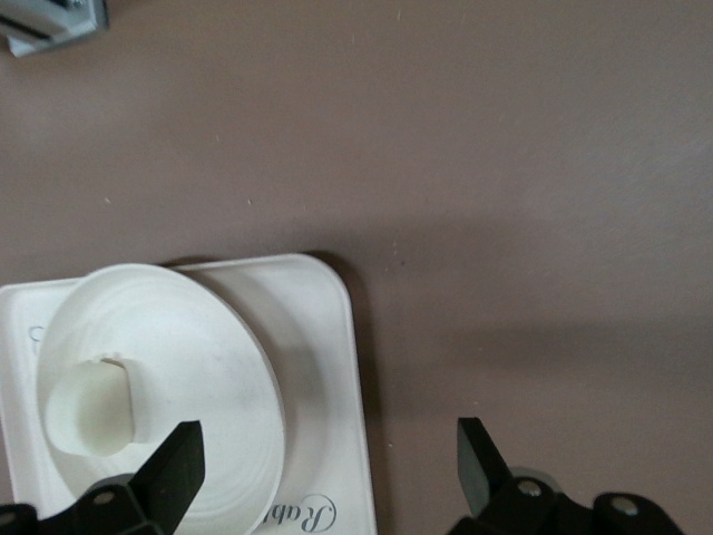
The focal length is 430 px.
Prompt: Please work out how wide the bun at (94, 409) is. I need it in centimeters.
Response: Looks like 5.0 cm.

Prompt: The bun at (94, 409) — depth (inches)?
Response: Somewhere near 10.3 in.

